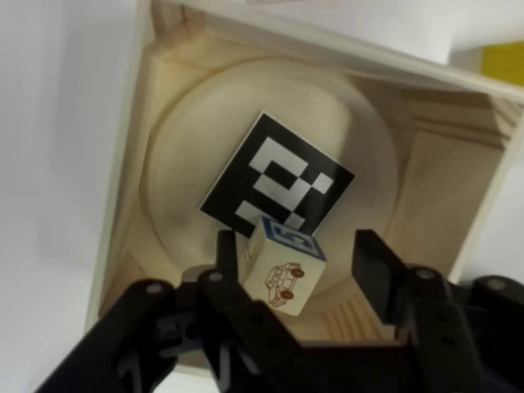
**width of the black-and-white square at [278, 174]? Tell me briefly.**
About 53 mm, judging by the image.

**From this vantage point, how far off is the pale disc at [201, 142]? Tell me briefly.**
Depth: 177 mm.

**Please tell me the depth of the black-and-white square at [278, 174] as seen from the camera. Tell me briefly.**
The camera is 182 mm from the black-and-white square at [278, 174].

